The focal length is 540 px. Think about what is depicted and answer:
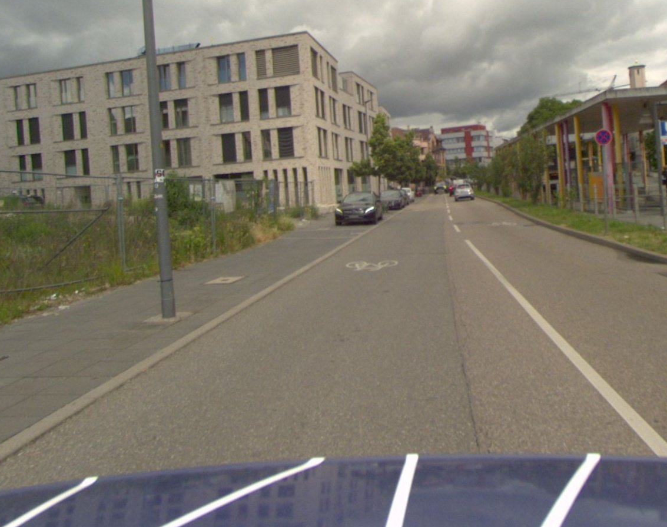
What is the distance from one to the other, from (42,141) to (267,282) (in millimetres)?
51708

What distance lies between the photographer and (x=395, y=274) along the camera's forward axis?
10.6 meters

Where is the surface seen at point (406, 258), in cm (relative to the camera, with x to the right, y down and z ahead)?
(178, -13, 1245)

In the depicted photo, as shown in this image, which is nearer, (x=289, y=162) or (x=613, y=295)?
(x=613, y=295)

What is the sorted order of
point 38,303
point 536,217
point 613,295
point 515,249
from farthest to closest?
point 536,217 → point 515,249 → point 38,303 → point 613,295

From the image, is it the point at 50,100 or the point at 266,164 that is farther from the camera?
the point at 50,100

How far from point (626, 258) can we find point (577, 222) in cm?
802

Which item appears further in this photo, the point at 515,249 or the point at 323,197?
the point at 323,197

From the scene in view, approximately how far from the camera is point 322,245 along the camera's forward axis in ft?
53.4

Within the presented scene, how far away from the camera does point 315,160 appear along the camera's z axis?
43367mm

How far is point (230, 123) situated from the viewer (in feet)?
150

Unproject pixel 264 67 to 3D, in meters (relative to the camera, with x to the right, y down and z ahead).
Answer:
(-5.47, -16.33, 44.10)

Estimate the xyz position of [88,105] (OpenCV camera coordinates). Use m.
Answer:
(-21.86, -14.67, 51.23)

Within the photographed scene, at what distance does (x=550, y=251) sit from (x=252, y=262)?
7.34 m

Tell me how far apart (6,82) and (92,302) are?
5563cm

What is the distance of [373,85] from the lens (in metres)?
65.3

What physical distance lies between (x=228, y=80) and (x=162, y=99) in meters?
6.55

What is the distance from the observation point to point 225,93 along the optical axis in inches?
1794

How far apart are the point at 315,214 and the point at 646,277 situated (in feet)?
70.9

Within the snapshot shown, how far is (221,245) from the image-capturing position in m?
14.3

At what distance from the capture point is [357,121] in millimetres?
57831

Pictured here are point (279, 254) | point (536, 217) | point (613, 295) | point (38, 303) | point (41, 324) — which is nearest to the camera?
point (613, 295)

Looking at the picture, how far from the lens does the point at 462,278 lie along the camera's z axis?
1011 centimetres
